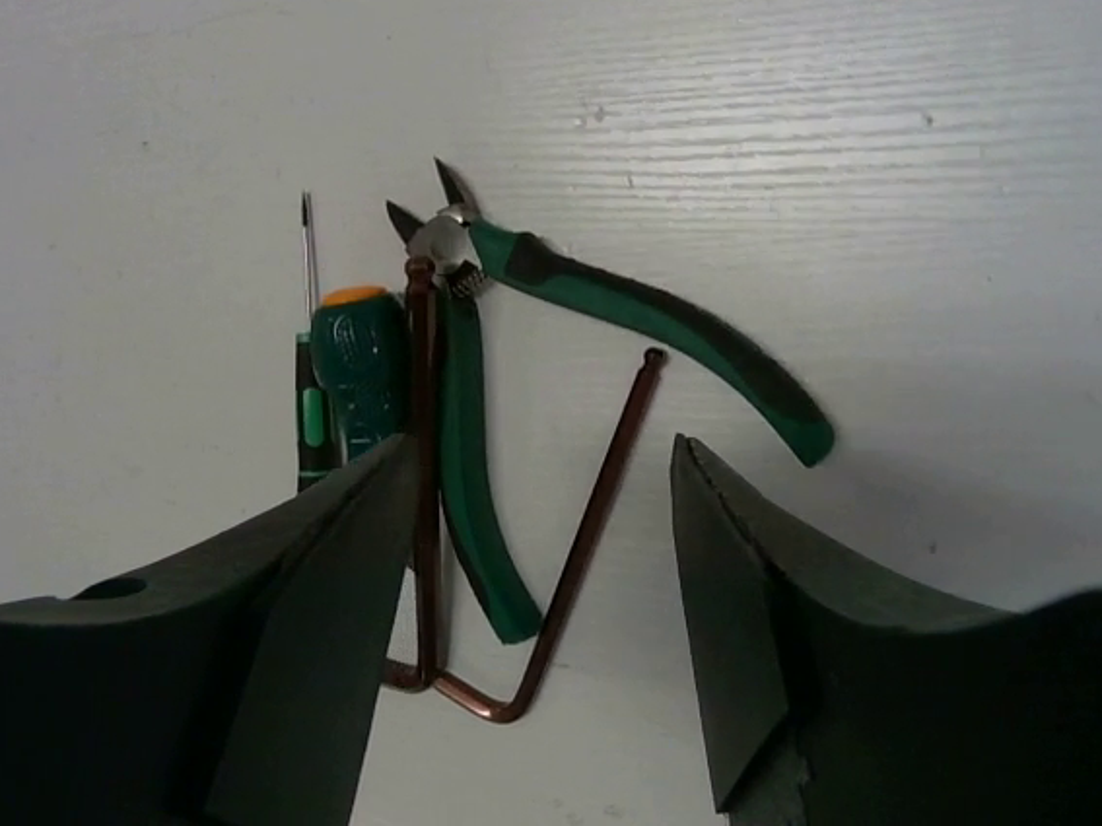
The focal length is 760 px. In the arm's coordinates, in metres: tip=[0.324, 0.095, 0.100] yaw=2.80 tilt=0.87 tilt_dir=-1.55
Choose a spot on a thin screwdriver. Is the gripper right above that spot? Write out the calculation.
Thin screwdriver: pixel (308, 409)
Where the gripper would land: (666, 401)
Offset right in the picture ≈ -0.127 m
Offset up in the picture ≈ -0.008 m
Picture right, in the arm's axes = (cos(yaw), sin(yaw)) = (cos(2.80), sin(2.80)) = (-0.942, 0.335)
Picture up, in the arm's axes = (-sin(yaw), cos(yaw)) = (-0.335, -0.942)
Move = offset right * picture right + offset up * picture up = -0.127 * (-0.942, 0.335) + (-0.008) * (-0.335, -0.942) = (0.122, -0.035) m
New position = tip + move = (0.324, 0.095) + (0.122, -0.035) = (0.446, 0.060) m
Distance to move = sqrt(0.122^2 + (-0.035)^2) = 0.127 m
Lined up (within 0.02 m)? 0.127 >= 0.02, so no
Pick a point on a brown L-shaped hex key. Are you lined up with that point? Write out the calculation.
Brown L-shaped hex key: pixel (585, 545)
Where the gripper would land: (666, 401)
Offset right in the picture ≈ -0.025 m
Offset up in the picture ≈ -0.047 m
Picture right, in the arm's axes = (cos(yaw), sin(yaw)) = (cos(2.80), sin(2.80)) = (-0.942, 0.335)
Picture up, in the arm's axes = (-sin(yaw), cos(yaw)) = (-0.335, -0.942)
Move = offset right * picture right + offset up * picture up = -0.025 * (-0.942, 0.335) + (-0.047) * (-0.335, -0.942) = (0.039, 0.036) m
New position = tip + move = (0.324, 0.095) + (0.039, 0.036) = (0.363, 0.131) m
Distance to move = sqrt(0.039^2 + 0.036^2) = 0.053 m
Lined up (within 0.02 m)? 0.053 >= 0.02, so no
